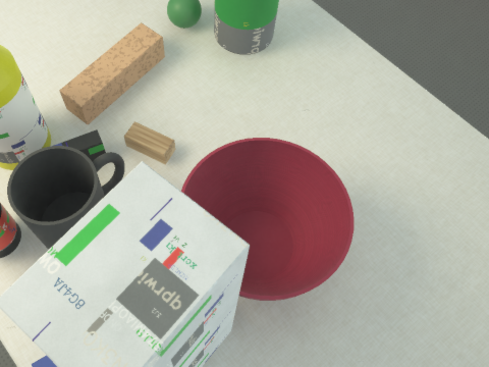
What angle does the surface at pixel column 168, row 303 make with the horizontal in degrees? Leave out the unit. 0
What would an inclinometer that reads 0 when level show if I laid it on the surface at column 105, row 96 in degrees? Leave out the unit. 90
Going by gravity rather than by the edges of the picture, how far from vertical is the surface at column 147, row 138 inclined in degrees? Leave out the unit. 90
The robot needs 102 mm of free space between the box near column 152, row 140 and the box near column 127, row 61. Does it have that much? No.
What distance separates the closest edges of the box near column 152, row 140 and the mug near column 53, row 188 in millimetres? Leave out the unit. 42
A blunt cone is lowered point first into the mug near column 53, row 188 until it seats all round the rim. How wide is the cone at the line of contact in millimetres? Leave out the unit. 72
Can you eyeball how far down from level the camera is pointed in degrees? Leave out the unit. 62
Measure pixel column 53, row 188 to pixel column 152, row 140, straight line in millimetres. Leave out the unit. 113
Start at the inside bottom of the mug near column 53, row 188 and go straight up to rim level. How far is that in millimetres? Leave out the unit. 84
